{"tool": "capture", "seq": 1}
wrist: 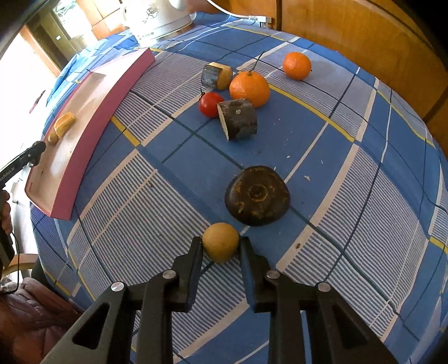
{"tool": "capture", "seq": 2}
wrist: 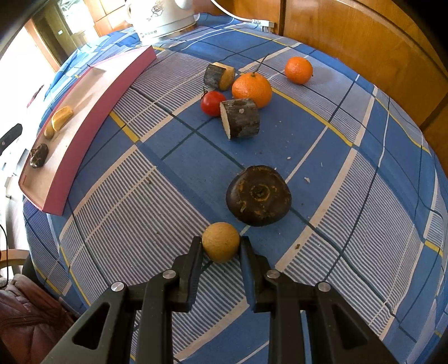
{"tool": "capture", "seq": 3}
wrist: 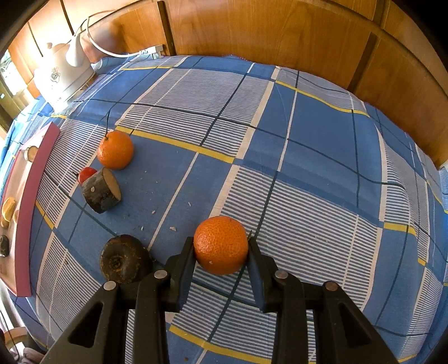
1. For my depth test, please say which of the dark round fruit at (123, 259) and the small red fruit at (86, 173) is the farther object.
The small red fruit
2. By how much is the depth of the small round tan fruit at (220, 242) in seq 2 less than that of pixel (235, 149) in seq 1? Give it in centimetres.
4.3 cm
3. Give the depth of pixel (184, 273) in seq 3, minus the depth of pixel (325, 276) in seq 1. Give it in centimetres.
-2.5 cm
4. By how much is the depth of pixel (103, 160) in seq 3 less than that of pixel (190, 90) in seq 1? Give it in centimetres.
3.9 cm
